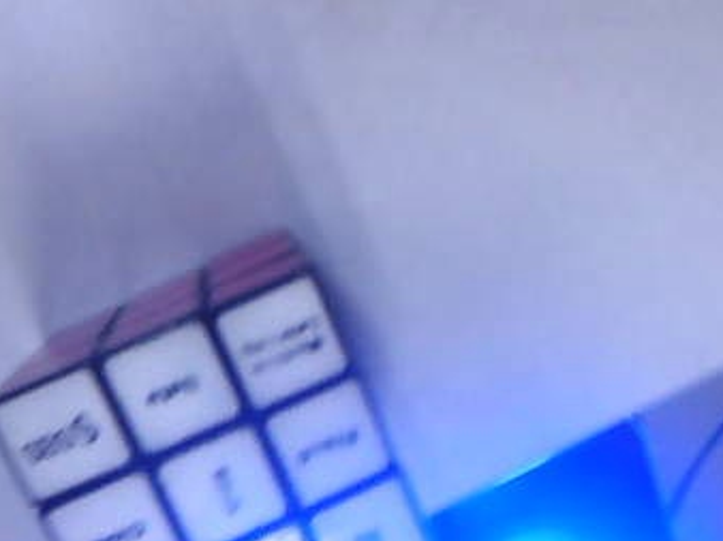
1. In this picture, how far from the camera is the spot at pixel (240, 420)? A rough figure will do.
161 mm
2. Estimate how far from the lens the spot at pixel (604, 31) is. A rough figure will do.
222 mm
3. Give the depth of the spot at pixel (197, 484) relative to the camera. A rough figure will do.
161 mm
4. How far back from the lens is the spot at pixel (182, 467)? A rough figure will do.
161 mm
